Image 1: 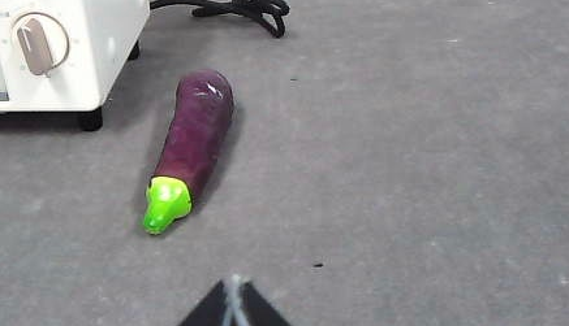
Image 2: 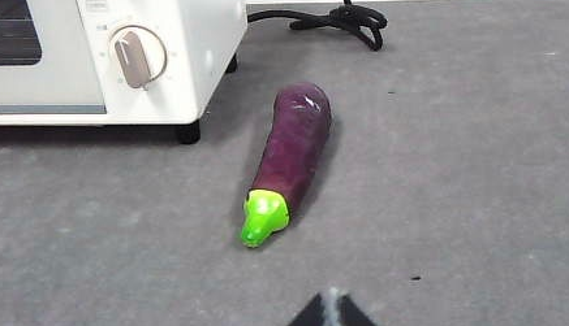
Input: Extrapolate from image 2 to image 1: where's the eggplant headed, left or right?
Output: Left.
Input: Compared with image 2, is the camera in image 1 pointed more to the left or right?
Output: Right.
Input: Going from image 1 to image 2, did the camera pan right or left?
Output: Left.
